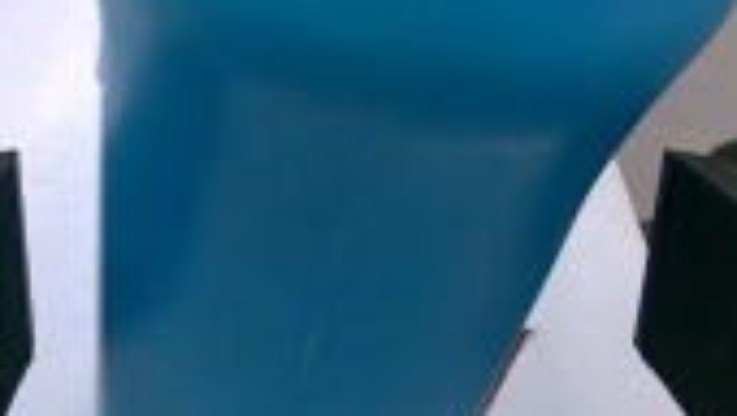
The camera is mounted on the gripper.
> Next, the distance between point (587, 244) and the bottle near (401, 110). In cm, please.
Around 21.9 centimetres.
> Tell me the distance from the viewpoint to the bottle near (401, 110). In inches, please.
Roughly 2.7 inches from the viewpoint.
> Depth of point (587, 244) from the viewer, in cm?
Looks like 27.8 centimetres.
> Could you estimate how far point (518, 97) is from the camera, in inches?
Estimated at 2.7 inches.
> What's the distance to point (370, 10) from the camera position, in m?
It's about 0.063 metres away.
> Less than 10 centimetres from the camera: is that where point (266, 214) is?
yes
